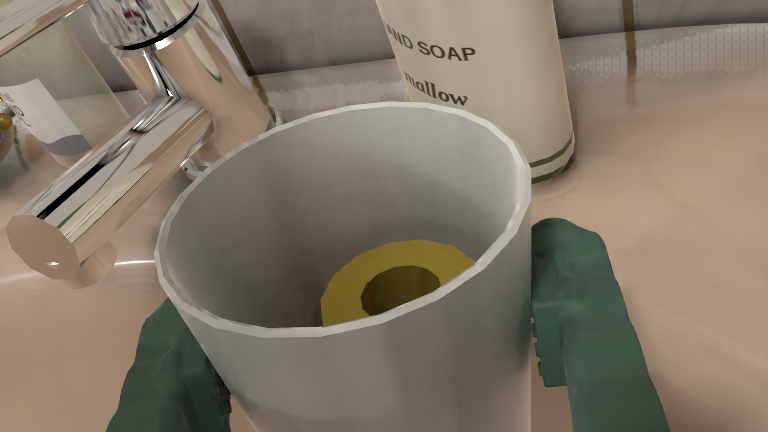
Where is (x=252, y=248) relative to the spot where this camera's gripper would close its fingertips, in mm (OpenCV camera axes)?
(-29, -13, -6)

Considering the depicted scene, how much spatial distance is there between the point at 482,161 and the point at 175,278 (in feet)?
0.22

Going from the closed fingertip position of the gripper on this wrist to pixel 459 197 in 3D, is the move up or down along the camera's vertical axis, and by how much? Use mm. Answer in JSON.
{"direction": "up", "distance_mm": 25}

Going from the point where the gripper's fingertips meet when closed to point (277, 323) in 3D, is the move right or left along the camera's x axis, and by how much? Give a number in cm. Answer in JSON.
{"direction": "left", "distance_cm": 2.4}

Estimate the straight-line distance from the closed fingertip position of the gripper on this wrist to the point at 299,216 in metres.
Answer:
0.03

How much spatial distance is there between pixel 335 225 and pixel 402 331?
0.07 metres

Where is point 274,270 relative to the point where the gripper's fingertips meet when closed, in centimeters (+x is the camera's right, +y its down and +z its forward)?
(-2.5, -0.8, 0.0)

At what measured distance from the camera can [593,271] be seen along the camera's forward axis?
0.481 ft

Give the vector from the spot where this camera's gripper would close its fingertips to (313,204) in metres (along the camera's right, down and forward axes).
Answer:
(-0.015, -0.024, 0.001)

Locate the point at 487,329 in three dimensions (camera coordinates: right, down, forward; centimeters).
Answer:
(1.7, 1.9, 12.0)

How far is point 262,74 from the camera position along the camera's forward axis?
1.289 ft

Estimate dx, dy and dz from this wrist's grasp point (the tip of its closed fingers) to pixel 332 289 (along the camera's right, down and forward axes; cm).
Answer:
(-1.0, -0.5, -1.3)

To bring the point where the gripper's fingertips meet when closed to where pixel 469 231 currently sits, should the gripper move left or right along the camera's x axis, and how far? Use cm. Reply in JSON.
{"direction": "right", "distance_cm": 2.2}

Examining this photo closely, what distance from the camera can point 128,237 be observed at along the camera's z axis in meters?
0.33

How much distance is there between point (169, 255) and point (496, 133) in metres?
0.07

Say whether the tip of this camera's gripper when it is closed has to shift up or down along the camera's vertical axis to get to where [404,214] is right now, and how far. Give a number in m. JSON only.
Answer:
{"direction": "up", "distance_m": 0.021}

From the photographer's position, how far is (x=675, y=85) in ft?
0.94

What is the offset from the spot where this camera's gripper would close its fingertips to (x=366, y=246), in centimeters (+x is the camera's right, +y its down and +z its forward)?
(-0.3, -1.3, 1.0)

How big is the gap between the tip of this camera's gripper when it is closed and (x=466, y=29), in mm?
100

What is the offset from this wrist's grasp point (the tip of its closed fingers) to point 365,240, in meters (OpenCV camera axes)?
(-0.003, -0.015, 0.009)
